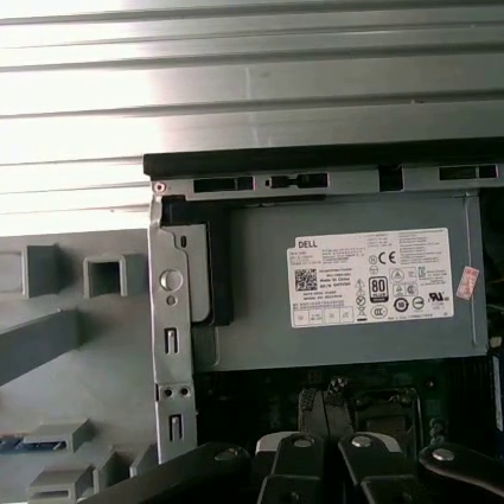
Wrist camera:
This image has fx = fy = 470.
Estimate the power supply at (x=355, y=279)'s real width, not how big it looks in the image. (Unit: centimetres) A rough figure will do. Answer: 8 centimetres
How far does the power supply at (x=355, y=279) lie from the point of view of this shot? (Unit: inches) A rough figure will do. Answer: 9 inches
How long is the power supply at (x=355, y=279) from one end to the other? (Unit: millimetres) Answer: 117 millimetres
